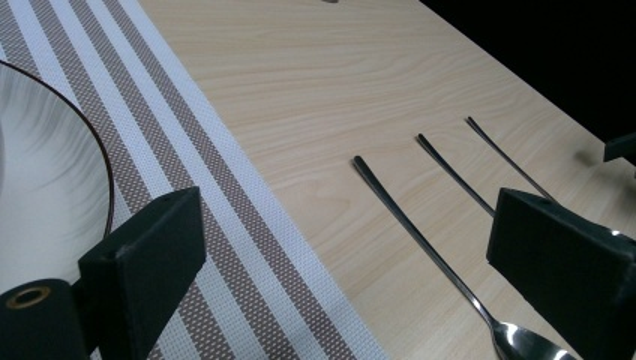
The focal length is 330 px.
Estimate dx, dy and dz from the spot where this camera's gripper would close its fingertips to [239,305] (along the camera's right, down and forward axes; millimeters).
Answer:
(-45, 49, 33)

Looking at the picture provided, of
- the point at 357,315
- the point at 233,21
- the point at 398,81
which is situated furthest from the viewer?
the point at 398,81

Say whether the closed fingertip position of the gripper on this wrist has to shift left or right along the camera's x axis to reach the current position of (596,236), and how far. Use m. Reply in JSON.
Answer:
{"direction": "right", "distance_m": 0.046}

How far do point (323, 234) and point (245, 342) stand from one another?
7.1 centimetres

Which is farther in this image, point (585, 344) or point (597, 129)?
point (597, 129)

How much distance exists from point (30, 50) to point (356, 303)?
0.796 ft

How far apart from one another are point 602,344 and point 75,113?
0.19 m

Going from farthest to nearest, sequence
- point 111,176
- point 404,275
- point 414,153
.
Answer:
point 414,153, point 404,275, point 111,176

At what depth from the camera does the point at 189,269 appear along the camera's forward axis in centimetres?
8.7

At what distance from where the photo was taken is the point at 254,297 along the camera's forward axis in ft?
0.49

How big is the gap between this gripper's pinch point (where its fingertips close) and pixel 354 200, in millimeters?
101

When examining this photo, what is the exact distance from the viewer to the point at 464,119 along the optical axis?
1.140ft

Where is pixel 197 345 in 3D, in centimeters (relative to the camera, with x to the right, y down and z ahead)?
(-4.9, 6.7, 13.0)

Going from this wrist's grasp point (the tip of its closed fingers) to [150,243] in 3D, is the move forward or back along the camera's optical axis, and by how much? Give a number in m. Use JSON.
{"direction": "back", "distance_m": 0.046}

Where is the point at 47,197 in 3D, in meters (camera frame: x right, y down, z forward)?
(-0.116, 0.007, 0.138)

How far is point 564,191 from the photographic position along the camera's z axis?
1.071 feet

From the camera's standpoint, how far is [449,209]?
0.24m

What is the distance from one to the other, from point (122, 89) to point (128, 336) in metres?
0.19

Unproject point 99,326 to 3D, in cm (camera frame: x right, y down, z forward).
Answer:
(-4.1, 2.8, 6.1)

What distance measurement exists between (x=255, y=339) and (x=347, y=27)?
14.26 inches

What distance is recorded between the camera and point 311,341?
147mm

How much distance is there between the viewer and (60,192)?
0.14 m

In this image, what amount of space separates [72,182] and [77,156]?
0.01m

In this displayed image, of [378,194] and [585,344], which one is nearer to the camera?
[585,344]

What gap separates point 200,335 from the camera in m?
0.13

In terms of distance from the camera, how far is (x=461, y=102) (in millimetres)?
372

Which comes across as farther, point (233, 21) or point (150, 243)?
point (233, 21)
